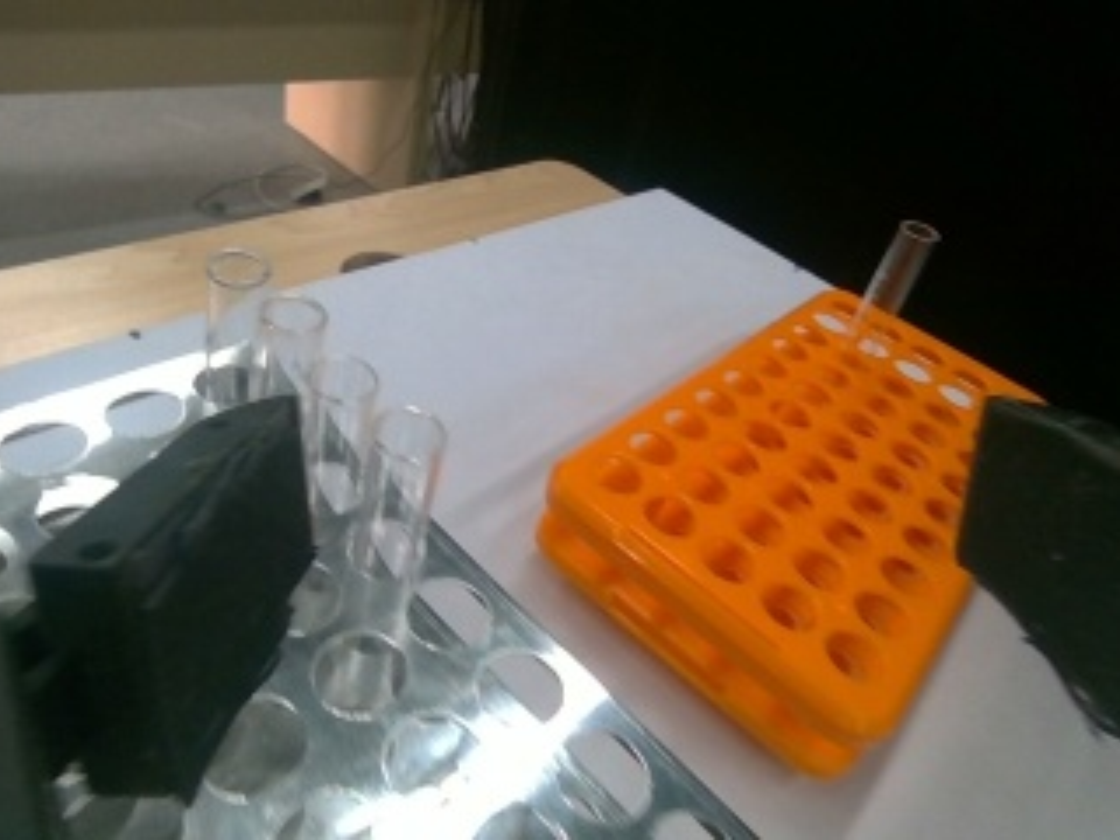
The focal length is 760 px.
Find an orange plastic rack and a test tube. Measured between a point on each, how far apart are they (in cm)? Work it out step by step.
Orange plastic rack: at (750, 523), depth ~ 25.7 cm
Test tube: at (239, 271), depth ~ 18.3 cm
Difference across the image ~ 15.9 cm
Depth difference = 25.7 - 18.3 = 7.4 cm
Distance = sqrt(difference across the image**2 + depth difference**2) = sqrt(15.9**2 + 7.4**2) = 17.5 cm
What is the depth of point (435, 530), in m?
0.186
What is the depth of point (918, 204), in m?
1.036
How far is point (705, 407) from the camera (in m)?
0.305
